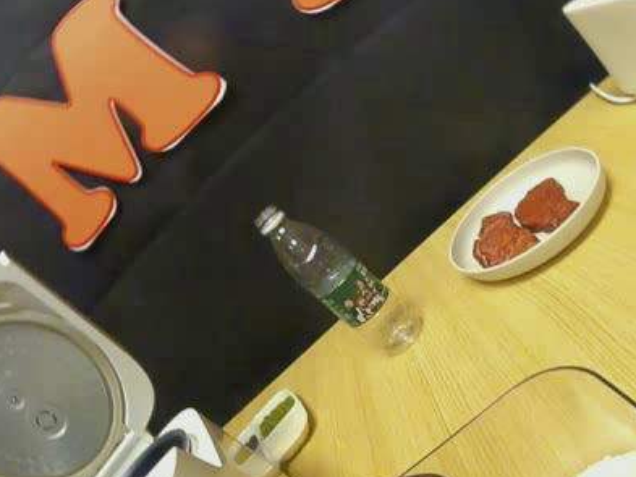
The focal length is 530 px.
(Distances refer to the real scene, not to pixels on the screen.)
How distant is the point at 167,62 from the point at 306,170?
0.281 metres

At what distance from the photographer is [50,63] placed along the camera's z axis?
0.687 meters

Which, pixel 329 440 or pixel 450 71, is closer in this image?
pixel 329 440

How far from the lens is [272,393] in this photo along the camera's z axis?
79.7cm

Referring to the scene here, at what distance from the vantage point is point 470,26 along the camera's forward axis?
0.695m

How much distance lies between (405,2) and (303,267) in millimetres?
471

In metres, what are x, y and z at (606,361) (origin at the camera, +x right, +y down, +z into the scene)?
(0.211, 0.099, 0.329)

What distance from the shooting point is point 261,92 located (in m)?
0.722

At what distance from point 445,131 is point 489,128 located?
69 mm

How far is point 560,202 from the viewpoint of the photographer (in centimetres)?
53.5

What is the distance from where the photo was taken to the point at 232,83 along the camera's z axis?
0.716 meters

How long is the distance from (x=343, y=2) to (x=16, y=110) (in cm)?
52.8

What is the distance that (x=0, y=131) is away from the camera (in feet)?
2.332

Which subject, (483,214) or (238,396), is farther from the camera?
(238,396)

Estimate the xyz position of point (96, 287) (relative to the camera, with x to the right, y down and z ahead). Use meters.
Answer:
(-0.366, 0.079, 0.797)

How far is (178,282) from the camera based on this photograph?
801 mm

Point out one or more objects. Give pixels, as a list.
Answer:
- water bottle (324,275)

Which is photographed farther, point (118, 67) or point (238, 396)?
point (238, 396)
